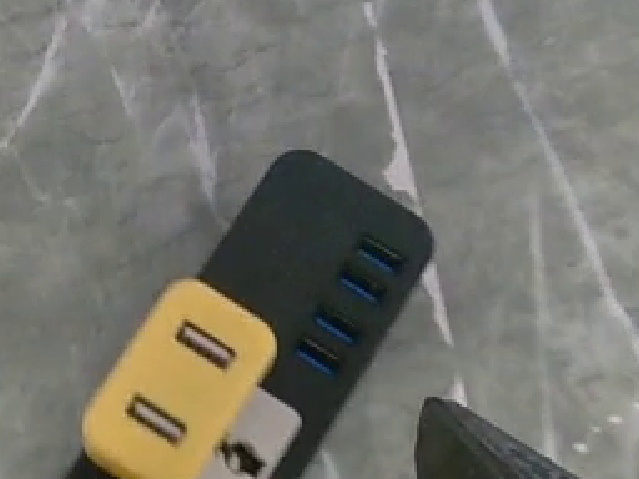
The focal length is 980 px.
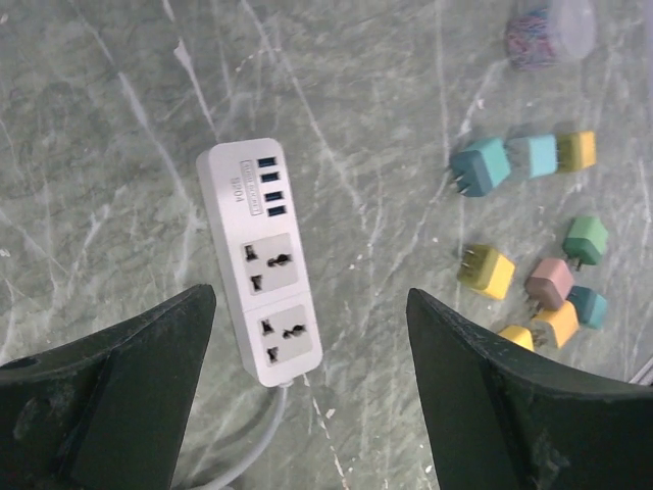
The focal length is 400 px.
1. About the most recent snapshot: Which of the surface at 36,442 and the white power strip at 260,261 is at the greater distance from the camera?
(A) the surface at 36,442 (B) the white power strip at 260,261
(B)
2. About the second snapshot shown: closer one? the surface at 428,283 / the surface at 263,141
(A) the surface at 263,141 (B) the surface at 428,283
(A)
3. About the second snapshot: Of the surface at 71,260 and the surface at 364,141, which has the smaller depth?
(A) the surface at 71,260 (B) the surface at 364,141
(A)
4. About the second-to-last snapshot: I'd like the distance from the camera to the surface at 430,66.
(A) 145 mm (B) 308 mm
(B)
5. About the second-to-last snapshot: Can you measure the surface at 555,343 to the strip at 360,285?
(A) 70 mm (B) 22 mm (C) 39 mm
(A)
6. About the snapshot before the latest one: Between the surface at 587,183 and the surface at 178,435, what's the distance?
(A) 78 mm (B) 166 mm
(B)
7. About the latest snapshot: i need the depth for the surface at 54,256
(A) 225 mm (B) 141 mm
(A)
